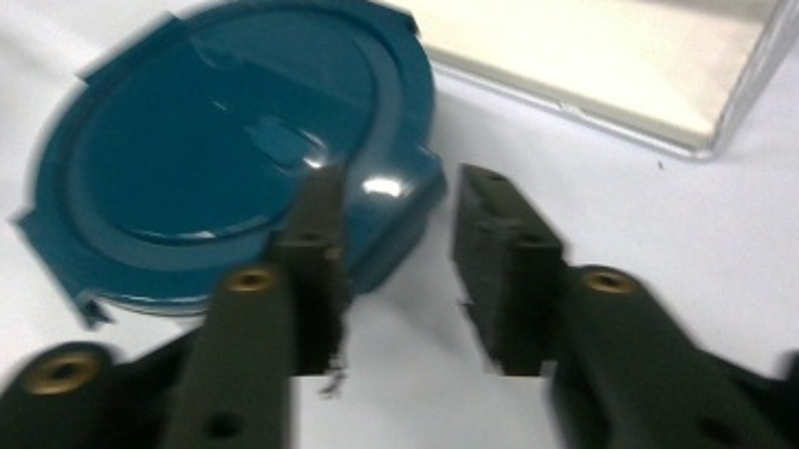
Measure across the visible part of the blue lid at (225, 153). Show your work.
Real span ≈ 13.5 cm
Edge pixels: (39, 177), (427, 128)
Span in the image = √((427 − 39)² + (177 − 128)²) = 391 px
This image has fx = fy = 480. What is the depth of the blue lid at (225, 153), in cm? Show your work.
Distance = focal length × real span ÷ span in the image = 480 × 13.5 ÷ 391 = 16.6 cm
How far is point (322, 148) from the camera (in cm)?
15.3
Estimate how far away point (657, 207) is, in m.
0.191
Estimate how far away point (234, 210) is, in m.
0.145
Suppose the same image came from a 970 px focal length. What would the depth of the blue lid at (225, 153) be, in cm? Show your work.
Distance = focal length × real span ÷ span in the image = 970 × 13.5 ÷ 391 = 33.5 cm
